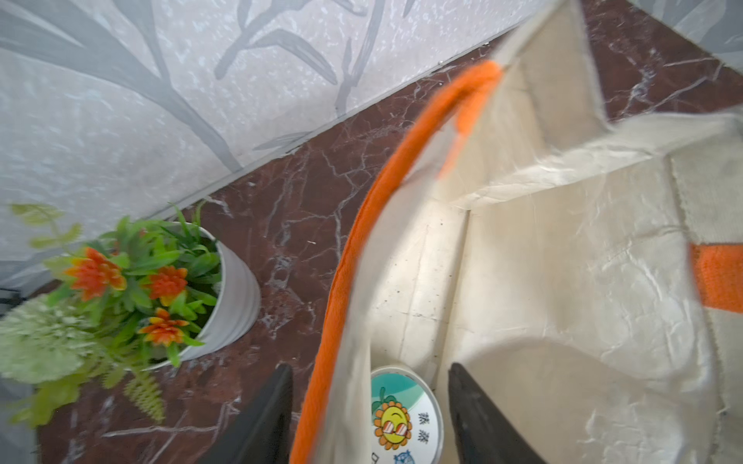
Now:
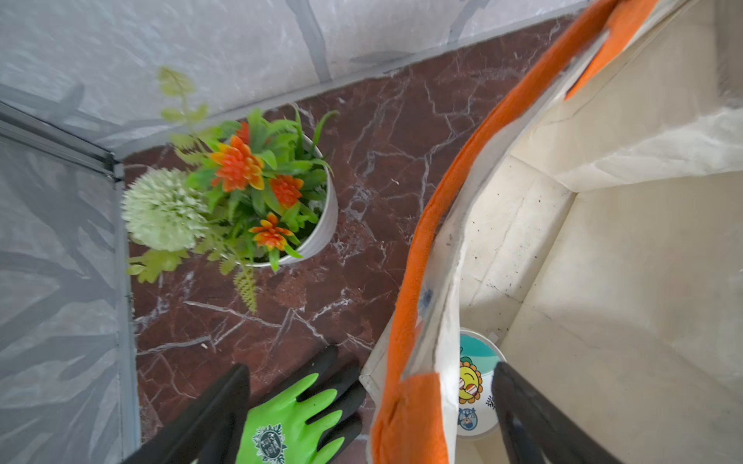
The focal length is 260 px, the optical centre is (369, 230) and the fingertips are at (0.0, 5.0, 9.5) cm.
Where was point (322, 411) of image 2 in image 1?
out of view
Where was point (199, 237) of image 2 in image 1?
[86, 354]
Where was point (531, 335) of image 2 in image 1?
[461, 353]
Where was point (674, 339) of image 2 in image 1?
[567, 327]
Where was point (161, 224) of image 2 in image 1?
[33, 353]
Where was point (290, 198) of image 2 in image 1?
[174, 288]
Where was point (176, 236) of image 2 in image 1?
[54, 361]
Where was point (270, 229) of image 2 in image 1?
[161, 324]
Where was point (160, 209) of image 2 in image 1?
[31, 338]
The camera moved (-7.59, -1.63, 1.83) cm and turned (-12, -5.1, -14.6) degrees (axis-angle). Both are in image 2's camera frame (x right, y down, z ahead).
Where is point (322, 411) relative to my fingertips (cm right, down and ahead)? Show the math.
In image 1: out of view, so can't triangulate
Estimated depth ≈ 29.4 cm
Right of the camera ≈ -5.3 cm
Down from the camera ≈ 19.1 cm
From the fingertips = (right, down, depth) − fingertips = (-5.3, 19.1, 29.4) − (0.0, 5.0, 9.5) = (-5.3, 14.1, 19.9) cm
Between the fingers? no
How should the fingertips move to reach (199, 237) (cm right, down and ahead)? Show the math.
In image 1: (86, 354)
Lens distortion: small
Corrected for the turn = (86, 354) rotated by (12, 5.1, 14.6) degrees = (130, 224)
Disparity in x = 130 − 199 = -69 px
Pixels from centre = 130 − 369 = -239 px
Depth = (focal length × move right − pixels from centre × move ahead) ÷ disparity = (260 × (-7.59) − (-239) × 1.83) ÷ (-69) = (-1973.4 − (-437.37)) ÷ (-69) = -1536.03 ÷ (-69) = 22.3 cm
Right of the camera = (x − centre x) × depth ÷ focal length = (199 − 369) × 22.3 ÷ 260 = -14.6 cm
Down from the camera = (y − centre y) × depth ÷ focal length = (237 − 230) × 22.3 ÷ 260 = 0.6 cm
From the fingertips = (right, down, depth) − fingertips = (-14.6, 0.6, 22.3) − (0.0, 5.0, 9.5) = (-14.6, -4.4, 12.8) cm
Between the fingers? no
